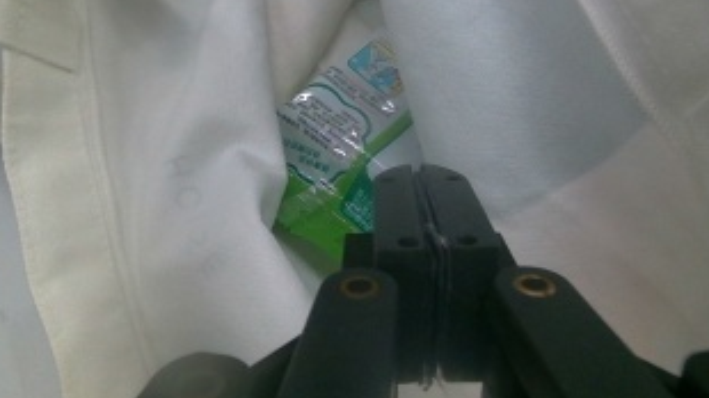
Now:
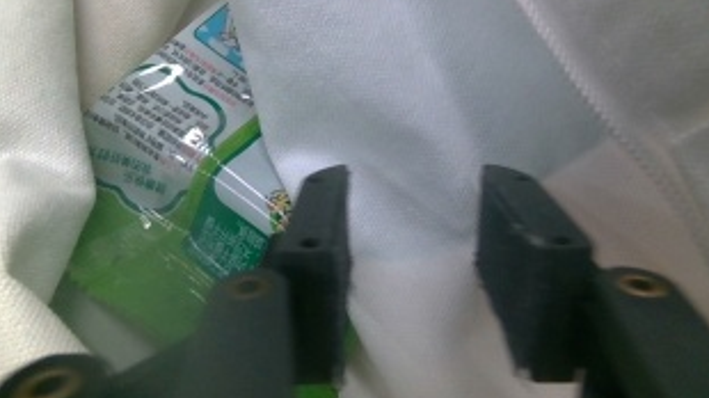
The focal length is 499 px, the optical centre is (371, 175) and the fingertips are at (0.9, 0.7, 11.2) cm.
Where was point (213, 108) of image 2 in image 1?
[363, 117]
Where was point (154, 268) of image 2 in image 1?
[325, 220]
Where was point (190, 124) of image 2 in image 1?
[349, 127]
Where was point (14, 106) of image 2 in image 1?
[245, 111]
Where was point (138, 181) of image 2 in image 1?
[308, 162]
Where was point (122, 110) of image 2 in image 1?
[302, 114]
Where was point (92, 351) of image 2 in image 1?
[295, 269]
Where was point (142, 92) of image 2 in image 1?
[314, 102]
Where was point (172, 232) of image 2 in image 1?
[333, 198]
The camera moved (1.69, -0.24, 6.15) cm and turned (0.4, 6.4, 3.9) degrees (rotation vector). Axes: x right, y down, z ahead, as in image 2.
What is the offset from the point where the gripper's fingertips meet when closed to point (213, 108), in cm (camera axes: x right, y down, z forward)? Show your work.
Match in image 1: (363, 117)
Lens distortion: small
Corrected for the turn = (363, 117) rotated by (-0.4, -6.4, -3.9) degrees = (303, 123)
Shift in x = 303 - 213 = 90 px
Pixels from centre = 303 - 371 = -68 px
Depth = (focal length × move right - pixels from centre × move ahead) / shift = (499 × 1.69 - (-68) × 6.15) / 90 = (843.31 - (-418.2)) / 90 = 1261.51 / 90 = 14.0 cm
Right of the camera = (x - centre x) × depth / focal length = (213 - 371) × 14.0 / 499 = -4.4 cm
Down from the camera = (y - centre y) × depth / focal length = (108 - 175) × 14.0 / 499 = -1.9 cm
From the fingertips = (right, down, depth) - fingertips = (-4.4, -1.9, 14.0) - (0.9, 0.7, 11.2) = (-5.3, -2.6, 2.8) cm
Between the fingers? no
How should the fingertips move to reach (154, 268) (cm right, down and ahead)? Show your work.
Match in image 1: (325, 220)
Lens distortion: small
Corrected for the turn = (325, 220) rotated by (-0.4, -6.4, -3.9) degrees = (271, 229)
Shift in x = 271 - 154 = 117 px
Pixels from centre = 271 - 371 = -100 px
Depth = (focal length × move right - pixels from centre × move ahead) / shift = (499 × 1.69 - (-100) × 6.15) / 117 = (843.31 - (-615)) / 117 = 1458.31 / 117 = 12.5 cm
Right of the camera = (x - centre x) × depth / focal length = (154 - 371) × 12.5 / 499 = -5.4 cm
Down from the camera = (y - centre y) × depth / focal length = (268 - 175) × 12.5 / 499 = 2.3 cm
From the fingertips = (right, down, depth) - fingertips = (-5.4, 2.3, 12.5) - (0.9, 0.7, 11.2) = (-6.3, 1.6, 1.3) cm
Between the fingers? no
